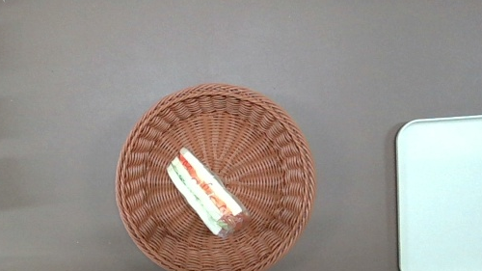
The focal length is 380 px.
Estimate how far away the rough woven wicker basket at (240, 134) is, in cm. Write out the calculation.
Actual span ≈ 28.9 cm
Edges: (118, 163), (311, 202)
Span in pixels = √((311 − 118)² + (202 − 163)²) = 197 px
Distance = focal length × actual span ÷ span in pixels = 380 × 28.9 ÷ 197 = 55.7 cm
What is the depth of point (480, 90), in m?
0.583
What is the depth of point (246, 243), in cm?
58.8
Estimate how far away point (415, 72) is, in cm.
58.5
